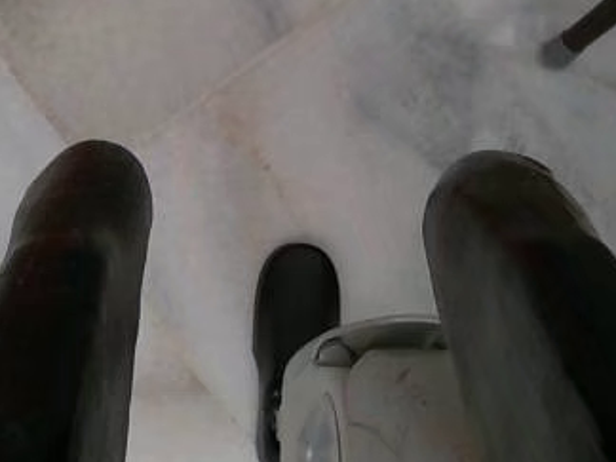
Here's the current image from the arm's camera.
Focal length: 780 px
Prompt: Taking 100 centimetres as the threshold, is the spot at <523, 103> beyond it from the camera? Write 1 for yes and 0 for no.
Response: 0

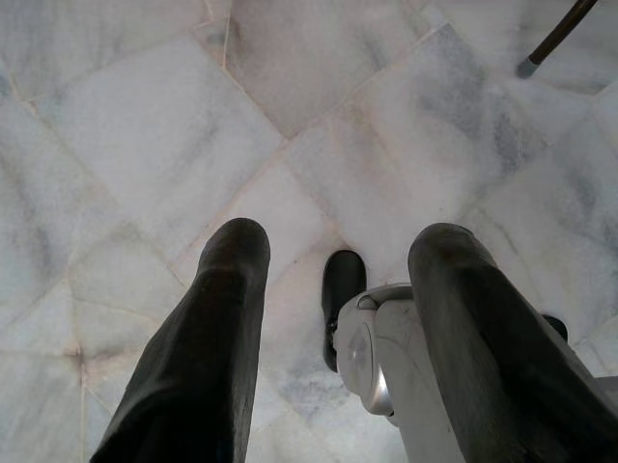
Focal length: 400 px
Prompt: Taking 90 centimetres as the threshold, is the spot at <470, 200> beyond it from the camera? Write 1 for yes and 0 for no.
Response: 0

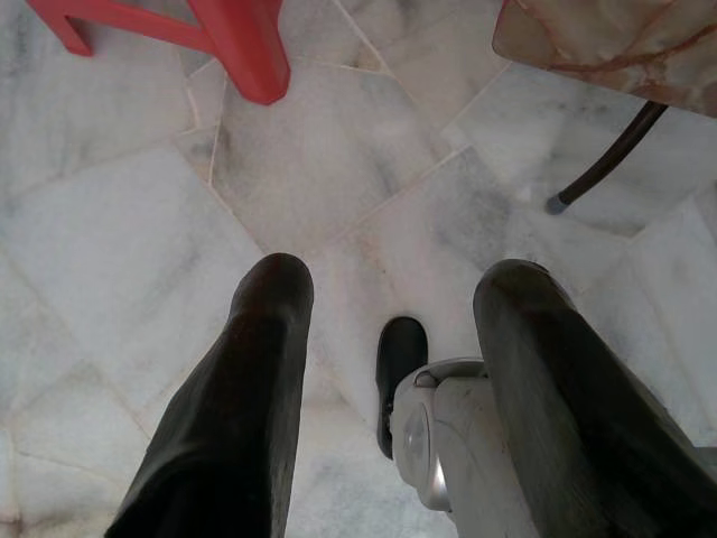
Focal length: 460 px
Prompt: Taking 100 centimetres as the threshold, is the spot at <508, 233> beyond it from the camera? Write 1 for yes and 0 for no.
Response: 0

